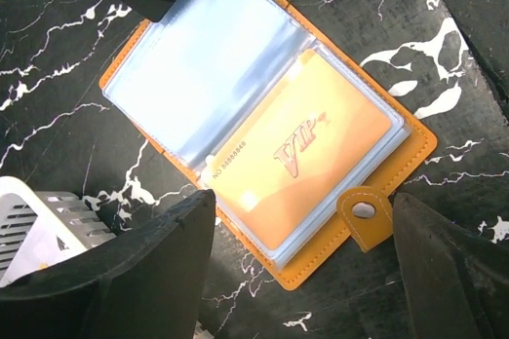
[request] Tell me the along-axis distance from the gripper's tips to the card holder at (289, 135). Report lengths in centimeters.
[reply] About 5.3 cm, forward only.
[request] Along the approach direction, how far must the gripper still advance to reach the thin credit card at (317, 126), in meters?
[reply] Roughly 0.054 m.
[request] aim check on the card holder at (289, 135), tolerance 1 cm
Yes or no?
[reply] no
